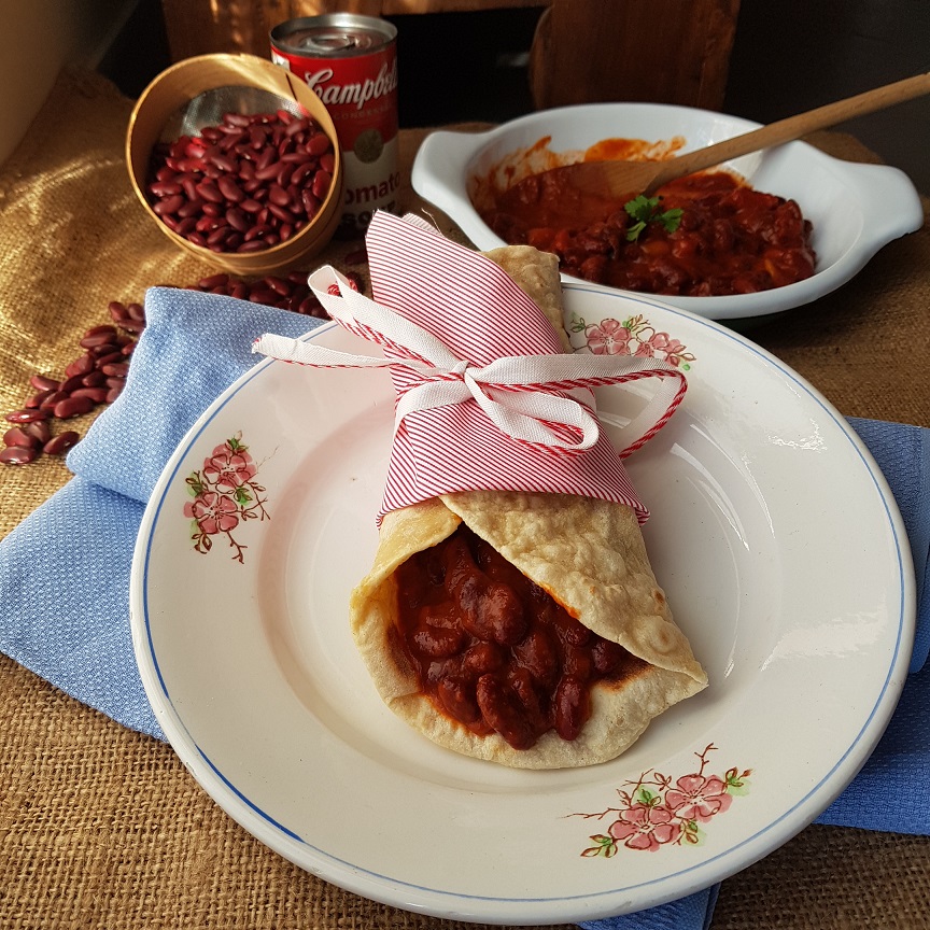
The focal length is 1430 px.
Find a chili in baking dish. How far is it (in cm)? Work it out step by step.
Pixel: (661, 255)
Opposite edges: (483, 216), (813, 249)
Size in the image = √((813 − 483)² + (249 − 216)²) = 332 px
Physical size ≈ 15.6 cm
Depth = focal length × physical size / size in the image = 1430 × 15.6 / 332 = 67.2 cm
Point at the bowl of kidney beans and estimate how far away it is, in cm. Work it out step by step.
Pixel: (236, 163)
Opposite edges: (156, 76), (318, 251)
Size in the image = √((318 − 156)² + (251 − 76)²) = 238 px
Physical size ≈ 11.4 cm
Depth = focal length × physical size / size in the image = 1430 × 11.4 / 238 = 68.5 cm
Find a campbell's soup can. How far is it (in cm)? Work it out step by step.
Pixel: (351, 101)
Opposite edges: (329, 15), (381, 209)
Size in the image = √((381 − 329)² + (209 − 15)²) = 201 px
Physical size ≈ 9.8 cm
Depth = focal length × physical size / size in the image = 1430 × 9.8 / 201 = 69.7 cm
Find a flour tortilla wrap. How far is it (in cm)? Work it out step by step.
Pixel: (552, 561)
Opposite edges: (488, 255), (569, 763)
Size in the image = √((569 − 488)² + (763 − 255)²) = 514 px
Physical size ≈ 17.3 cm
Depth = focal length × physical size / size in the image = 1430 × 17.3 / 514 = 48.1 cm
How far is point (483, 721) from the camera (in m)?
0.468
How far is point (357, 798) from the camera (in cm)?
45.0
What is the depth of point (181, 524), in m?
0.506
